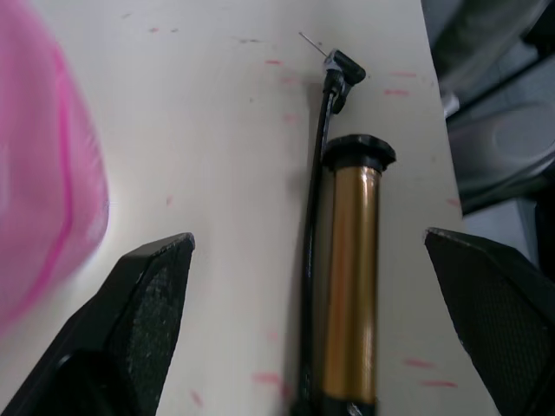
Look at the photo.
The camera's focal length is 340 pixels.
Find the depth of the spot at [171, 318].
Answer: 8.1 centimeters.
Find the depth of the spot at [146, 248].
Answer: 8.2 centimeters.
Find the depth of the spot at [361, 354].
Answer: 17.2 centimeters.
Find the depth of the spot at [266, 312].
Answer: 20.2 centimeters.
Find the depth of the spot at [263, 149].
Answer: 24.0 centimeters.
